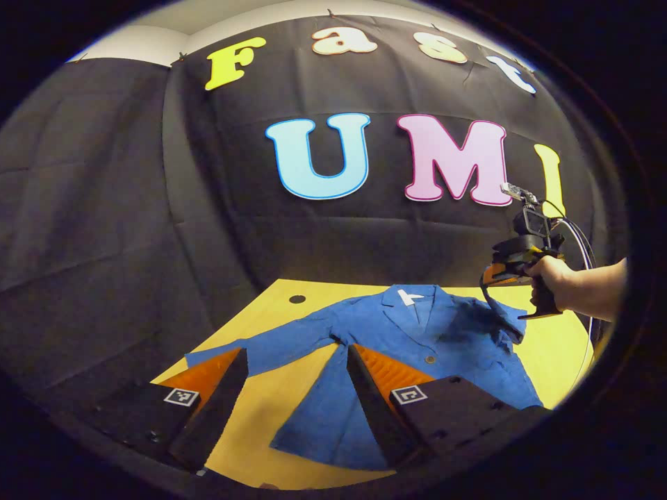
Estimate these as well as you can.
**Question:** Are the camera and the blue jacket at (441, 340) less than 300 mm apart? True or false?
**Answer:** false

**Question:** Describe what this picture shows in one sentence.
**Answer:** A blue jacket lies spread out on a yellow table in front of a black curtain with colourful letters on it, while gripper jaws reach in from the bottom and a hand holds another device at the right.

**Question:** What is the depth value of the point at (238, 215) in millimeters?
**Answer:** 762 mm

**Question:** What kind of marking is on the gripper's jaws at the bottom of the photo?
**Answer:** Black and white square tags

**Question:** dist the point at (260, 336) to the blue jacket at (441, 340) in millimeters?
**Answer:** 441 mm

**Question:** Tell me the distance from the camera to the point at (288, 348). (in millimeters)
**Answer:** 459 mm

